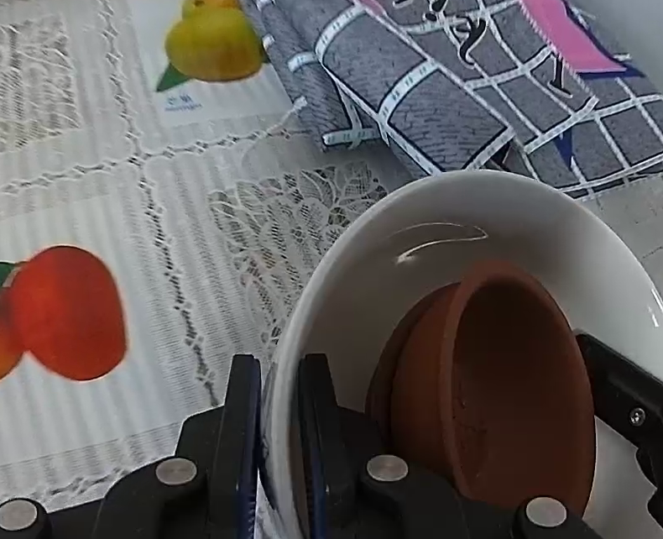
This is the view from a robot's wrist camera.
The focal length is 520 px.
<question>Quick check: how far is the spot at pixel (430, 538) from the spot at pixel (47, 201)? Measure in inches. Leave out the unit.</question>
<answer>7.4</answer>
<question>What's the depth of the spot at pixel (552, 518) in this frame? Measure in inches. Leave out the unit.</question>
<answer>2.7</answer>
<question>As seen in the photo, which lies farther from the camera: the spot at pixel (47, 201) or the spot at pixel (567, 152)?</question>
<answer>spot at pixel (567, 152)</answer>
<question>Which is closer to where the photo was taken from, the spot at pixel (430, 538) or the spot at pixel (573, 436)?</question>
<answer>spot at pixel (430, 538)</answer>
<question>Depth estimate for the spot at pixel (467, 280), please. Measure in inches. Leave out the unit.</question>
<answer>4.3</answer>
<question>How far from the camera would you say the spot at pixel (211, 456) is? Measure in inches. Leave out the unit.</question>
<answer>3.3</answer>
